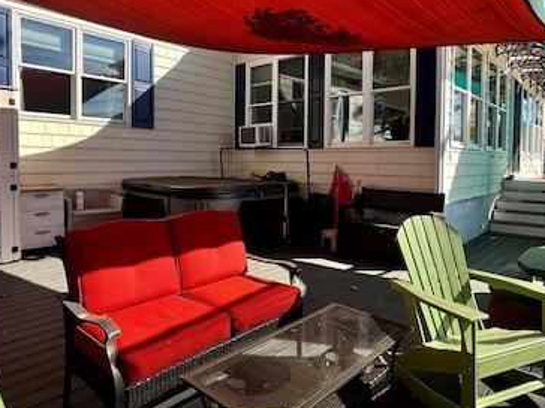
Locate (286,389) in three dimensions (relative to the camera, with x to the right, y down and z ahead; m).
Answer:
(0.08, 0.83, 1.92)

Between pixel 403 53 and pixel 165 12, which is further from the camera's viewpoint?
pixel 403 53

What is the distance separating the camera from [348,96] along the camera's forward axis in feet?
22.6

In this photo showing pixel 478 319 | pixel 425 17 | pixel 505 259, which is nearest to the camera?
pixel 478 319

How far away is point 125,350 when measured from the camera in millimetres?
2232

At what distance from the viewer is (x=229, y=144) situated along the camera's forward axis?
900 cm

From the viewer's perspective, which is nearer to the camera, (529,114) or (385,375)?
(385,375)

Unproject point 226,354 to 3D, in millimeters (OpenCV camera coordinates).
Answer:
(-241, 844, 2416)

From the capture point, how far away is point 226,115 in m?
8.86

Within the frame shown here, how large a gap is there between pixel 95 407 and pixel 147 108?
592 centimetres

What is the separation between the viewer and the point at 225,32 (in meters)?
3.70

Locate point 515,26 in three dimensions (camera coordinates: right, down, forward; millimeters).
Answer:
(1902, -1391, 2909)

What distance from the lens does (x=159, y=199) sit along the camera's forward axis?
6430 mm

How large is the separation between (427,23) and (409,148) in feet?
10.7

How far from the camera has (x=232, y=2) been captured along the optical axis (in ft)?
9.61

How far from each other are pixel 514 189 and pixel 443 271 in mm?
6936

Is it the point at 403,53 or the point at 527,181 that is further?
the point at 527,181

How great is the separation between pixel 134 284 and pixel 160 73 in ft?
19.1

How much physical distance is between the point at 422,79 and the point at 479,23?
3.12 metres

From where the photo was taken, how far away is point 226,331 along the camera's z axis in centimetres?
261

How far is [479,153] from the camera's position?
281 inches

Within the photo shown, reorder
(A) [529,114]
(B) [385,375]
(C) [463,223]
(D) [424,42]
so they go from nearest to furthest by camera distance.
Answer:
(B) [385,375]
(D) [424,42]
(C) [463,223]
(A) [529,114]

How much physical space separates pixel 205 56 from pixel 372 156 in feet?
13.3
